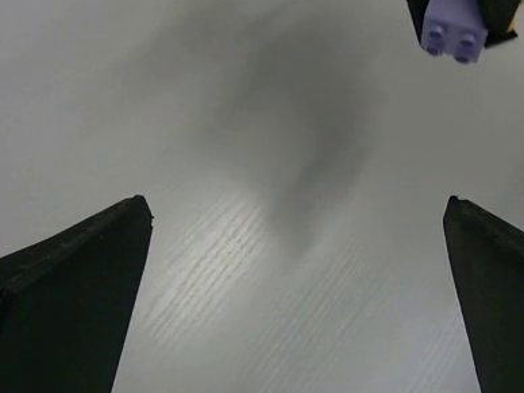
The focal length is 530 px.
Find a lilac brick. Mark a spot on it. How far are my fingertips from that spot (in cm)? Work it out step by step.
Where the fingertips would meet: at (294, 213), depth ≈ 14.9 cm
Lilac brick: at (453, 31), depth ≈ 26.9 cm
Ahead = object depth - fingertip depth = 26.9 - 14.9 = 12.0 cm
Right of the fingertips ≈ 7.5 cm
Down from the fingertips ≈ -7.8 cm
Total distance = √(ahead² + right² + down²) = √(12.0² + 7.5² + (-7.8)²) = 16.2 cm
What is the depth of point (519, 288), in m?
0.097
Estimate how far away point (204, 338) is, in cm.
33.0
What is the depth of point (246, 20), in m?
0.445
